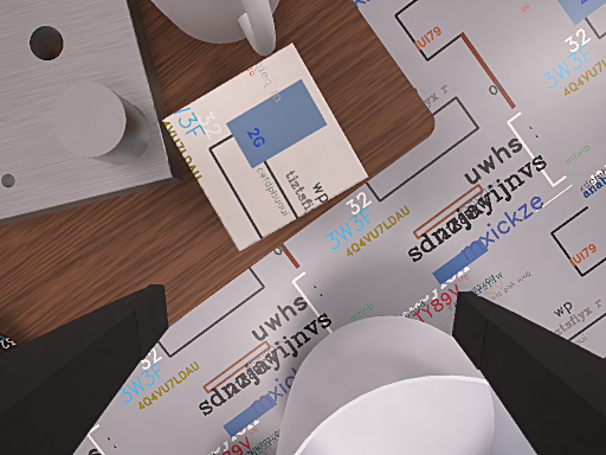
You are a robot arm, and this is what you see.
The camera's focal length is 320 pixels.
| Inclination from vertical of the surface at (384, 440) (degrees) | 90 |
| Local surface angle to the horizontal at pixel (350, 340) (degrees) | 87 |
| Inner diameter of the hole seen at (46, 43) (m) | 0.019 |
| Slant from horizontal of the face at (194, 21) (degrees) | 84 |
